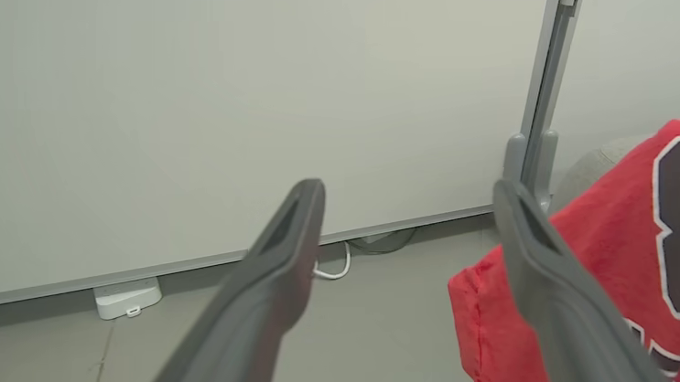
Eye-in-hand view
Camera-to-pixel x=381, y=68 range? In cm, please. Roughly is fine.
Somewhere near 69 centimeters.
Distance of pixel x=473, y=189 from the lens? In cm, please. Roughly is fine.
86 centimeters, roughly.
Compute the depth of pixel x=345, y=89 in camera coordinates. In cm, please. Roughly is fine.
Approximately 69 centimeters.
